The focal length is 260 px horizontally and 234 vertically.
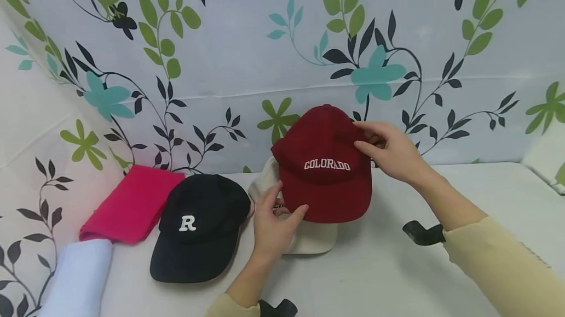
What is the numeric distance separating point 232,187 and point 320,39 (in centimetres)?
37.3

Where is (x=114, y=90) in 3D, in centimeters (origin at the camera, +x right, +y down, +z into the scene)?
(-36.0, -16.3, 53.6)

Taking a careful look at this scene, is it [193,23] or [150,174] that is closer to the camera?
[193,23]

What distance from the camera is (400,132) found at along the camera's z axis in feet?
1.360

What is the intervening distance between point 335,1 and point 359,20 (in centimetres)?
5.9

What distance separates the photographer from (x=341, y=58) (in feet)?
1.702

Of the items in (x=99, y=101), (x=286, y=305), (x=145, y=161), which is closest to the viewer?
(x=286, y=305)

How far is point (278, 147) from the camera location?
0.512m

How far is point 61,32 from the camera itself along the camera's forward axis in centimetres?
44.9

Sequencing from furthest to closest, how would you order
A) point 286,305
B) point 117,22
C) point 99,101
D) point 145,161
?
point 145,161 > point 99,101 > point 117,22 > point 286,305

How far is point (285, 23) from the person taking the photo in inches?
18.52

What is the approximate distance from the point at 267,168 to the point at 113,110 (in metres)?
0.375

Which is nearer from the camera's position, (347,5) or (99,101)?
(347,5)

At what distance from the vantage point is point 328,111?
0.474m

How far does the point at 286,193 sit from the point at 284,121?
0.202 meters

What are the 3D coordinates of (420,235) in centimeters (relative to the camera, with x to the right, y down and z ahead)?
(20.0, 12.5, 40.6)

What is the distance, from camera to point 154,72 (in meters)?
0.511

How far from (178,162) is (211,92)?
0.252m

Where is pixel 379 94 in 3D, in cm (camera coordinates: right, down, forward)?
(20.5, -15.2, 57.4)

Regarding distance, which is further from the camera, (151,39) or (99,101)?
(99,101)

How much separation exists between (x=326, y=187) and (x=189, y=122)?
1.162 feet

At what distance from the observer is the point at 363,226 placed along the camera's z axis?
558mm

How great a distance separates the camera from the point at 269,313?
1.253 ft
